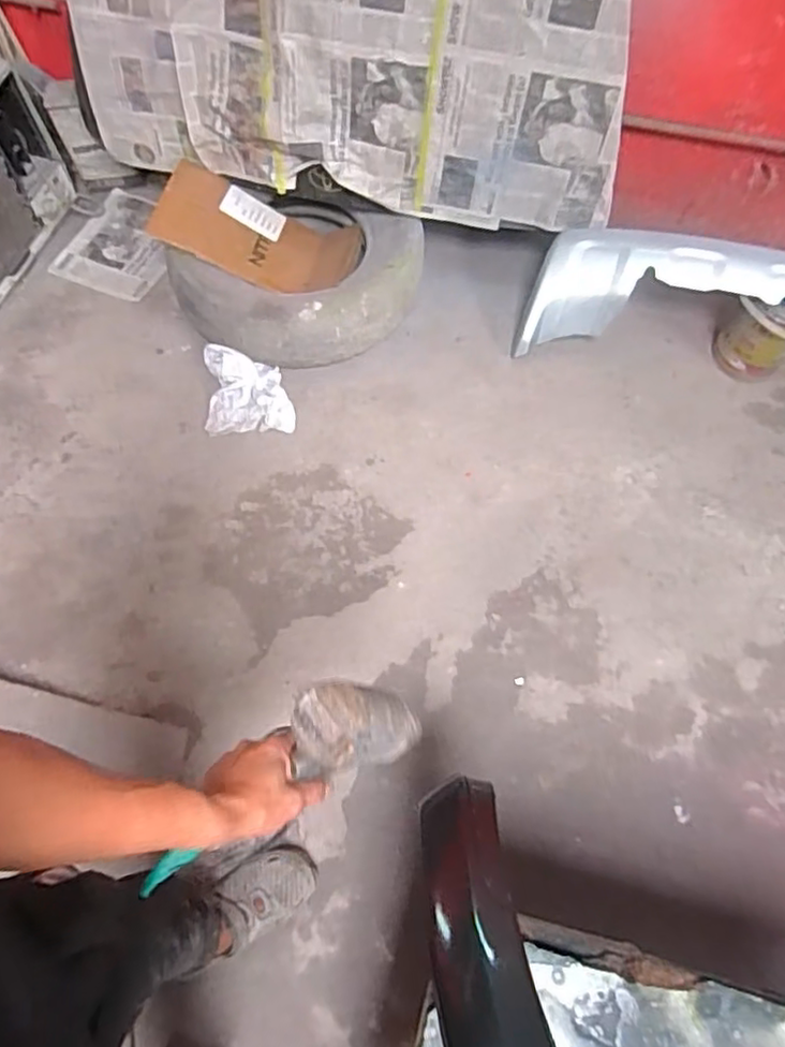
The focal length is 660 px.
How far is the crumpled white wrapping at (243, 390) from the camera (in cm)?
152.8
